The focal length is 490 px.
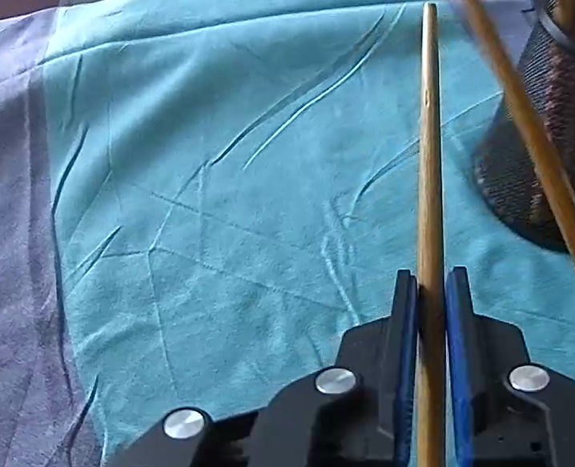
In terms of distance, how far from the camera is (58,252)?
191 mm

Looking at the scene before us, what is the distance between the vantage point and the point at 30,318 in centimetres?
17.6

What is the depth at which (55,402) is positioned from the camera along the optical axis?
0.16 m

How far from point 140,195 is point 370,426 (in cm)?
15.9

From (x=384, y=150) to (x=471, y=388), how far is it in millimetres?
164

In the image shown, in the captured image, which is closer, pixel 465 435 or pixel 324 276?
pixel 465 435

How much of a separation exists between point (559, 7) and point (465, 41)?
12.1 centimetres

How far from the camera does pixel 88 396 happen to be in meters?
0.16

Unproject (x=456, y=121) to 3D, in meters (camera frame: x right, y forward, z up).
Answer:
(0.086, 0.237, 0.057)

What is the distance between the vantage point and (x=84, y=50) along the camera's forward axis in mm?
239

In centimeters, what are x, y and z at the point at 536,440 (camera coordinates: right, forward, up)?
(3.6, 6.6, -3.4)

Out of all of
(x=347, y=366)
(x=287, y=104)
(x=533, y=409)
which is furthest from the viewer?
(x=287, y=104)

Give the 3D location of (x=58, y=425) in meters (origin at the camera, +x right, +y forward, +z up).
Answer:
(-0.086, 0.154, -0.069)

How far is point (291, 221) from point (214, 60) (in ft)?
0.33

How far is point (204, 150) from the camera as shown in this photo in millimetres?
222

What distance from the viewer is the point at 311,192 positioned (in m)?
0.21

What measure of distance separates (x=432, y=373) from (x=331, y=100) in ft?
0.55

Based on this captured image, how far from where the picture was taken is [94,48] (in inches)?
9.36

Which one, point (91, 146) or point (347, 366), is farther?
point (91, 146)

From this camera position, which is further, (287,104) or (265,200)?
(287,104)

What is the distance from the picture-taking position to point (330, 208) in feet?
0.68

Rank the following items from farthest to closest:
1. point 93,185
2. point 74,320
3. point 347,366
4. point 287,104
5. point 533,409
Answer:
point 287,104, point 93,185, point 74,320, point 347,366, point 533,409

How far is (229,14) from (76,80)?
0.10 metres
